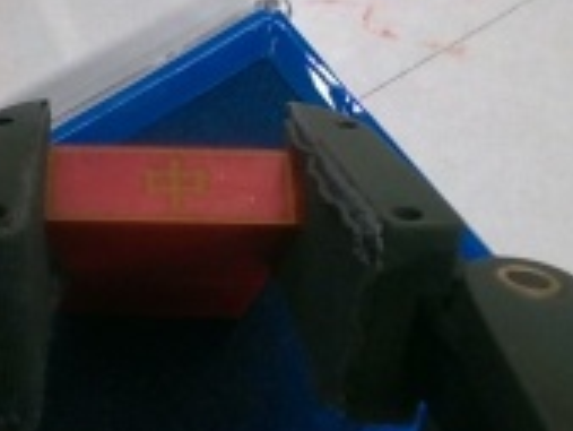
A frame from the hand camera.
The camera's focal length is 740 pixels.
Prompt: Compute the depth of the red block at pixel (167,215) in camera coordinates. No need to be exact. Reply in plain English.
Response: The red block at pixel (167,215) has a depth from the camera of 99 mm.

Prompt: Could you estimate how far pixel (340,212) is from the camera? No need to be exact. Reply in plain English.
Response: The photo places pixel (340,212) at a depth of 93 mm.

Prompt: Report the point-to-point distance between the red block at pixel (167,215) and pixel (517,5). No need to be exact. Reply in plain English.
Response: A straight line from the red block at pixel (167,215) to pixel (517,5) would be 125 mm long.

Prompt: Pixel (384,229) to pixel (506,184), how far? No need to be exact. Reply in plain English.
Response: Going straight from pixel (384,229) to pixel (506,184) covers 93 mm.

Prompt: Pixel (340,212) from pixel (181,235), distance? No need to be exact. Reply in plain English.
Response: In the real scene, pixel (340,212) and pixel (181,235) are separated by 23 mm, point to point.

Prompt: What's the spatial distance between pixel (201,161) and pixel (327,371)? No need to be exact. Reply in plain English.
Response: The 3D distance between pixel (201,161) and pixel (327,371) comes to 34 mm.

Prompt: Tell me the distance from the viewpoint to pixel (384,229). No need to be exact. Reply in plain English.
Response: The distance from the camera to pixel (384,229) is 84 mm.

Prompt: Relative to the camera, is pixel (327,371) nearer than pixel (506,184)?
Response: yes

